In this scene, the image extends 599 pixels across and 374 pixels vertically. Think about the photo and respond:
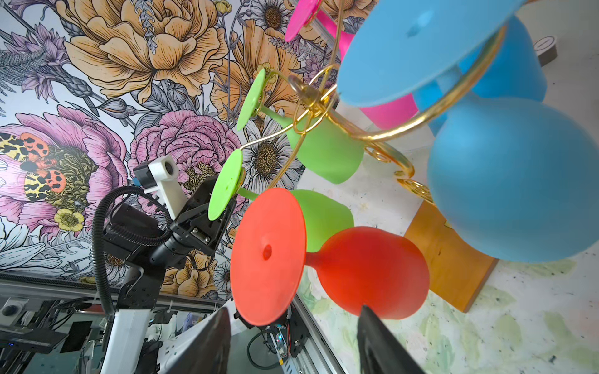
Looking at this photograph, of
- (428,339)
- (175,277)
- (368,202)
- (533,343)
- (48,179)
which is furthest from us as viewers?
(175,277)

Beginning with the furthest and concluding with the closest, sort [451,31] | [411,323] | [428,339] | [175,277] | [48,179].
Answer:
[175,277] > [48,179] > [411,323] > [428,339] > [451,31]

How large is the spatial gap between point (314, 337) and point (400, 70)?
52.5cm

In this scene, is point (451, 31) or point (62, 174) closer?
point (451, 31)

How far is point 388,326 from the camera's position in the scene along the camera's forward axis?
366mm

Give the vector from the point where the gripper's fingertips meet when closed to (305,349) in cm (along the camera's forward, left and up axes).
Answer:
(39.0, -3.0, -27.6)

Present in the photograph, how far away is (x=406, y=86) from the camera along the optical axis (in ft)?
0.222

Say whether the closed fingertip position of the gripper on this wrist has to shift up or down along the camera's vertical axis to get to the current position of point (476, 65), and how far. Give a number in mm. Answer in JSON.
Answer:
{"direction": "up", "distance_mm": 86}

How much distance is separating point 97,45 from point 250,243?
65.2 cm

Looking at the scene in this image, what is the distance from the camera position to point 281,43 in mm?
659

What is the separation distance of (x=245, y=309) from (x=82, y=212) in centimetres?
69.8

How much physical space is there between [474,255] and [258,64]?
2.252 ft

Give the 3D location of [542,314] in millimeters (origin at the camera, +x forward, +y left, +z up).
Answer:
(243, -290, -126)

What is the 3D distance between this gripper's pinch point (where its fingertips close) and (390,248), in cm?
9.9

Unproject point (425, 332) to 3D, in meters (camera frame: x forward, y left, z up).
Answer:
(0.322, -0.203, -0.193)

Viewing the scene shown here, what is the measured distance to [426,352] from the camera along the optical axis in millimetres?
313

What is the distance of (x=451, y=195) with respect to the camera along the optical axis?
13.0cm

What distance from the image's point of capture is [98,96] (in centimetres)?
51.6

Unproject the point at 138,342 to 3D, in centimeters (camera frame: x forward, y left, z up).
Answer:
(36.3, 26.9, -23.4)

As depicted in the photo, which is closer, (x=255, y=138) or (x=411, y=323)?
(x=411, y=323)

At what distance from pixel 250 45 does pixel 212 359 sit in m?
0.738

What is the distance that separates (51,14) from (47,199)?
39.6 cm

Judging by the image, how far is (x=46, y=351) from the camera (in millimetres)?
476

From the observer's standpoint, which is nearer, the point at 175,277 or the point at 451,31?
the point at 451,31

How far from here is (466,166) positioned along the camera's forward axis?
0.114 metres

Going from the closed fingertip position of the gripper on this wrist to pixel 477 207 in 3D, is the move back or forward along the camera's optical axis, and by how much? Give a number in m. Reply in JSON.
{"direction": "forward", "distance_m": 0.028}

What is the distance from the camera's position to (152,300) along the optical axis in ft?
1.176
